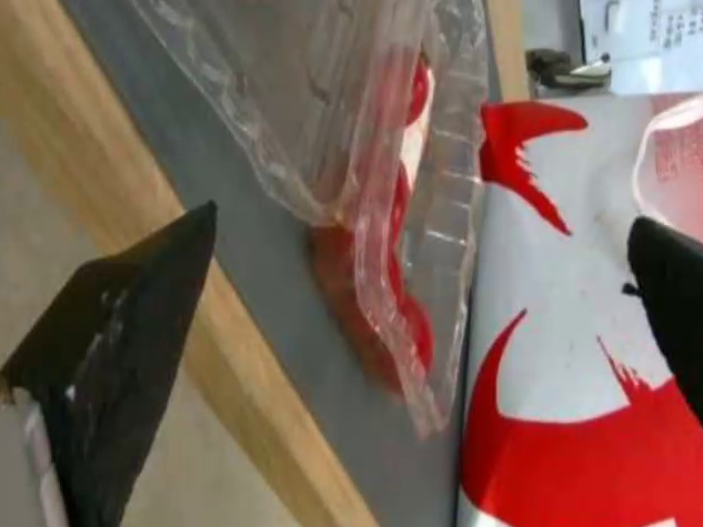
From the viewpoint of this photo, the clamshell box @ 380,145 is 17.2 cm away.
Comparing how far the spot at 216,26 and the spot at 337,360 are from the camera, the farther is the spot at 337,360.
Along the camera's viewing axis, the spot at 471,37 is 30.1 cm out.
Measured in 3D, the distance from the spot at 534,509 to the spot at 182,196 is 25.7 cm.
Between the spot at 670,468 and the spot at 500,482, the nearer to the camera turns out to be the spot at 670,468.
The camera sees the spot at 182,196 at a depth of 13.2 cm.
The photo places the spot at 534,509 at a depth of 30.7 cm.
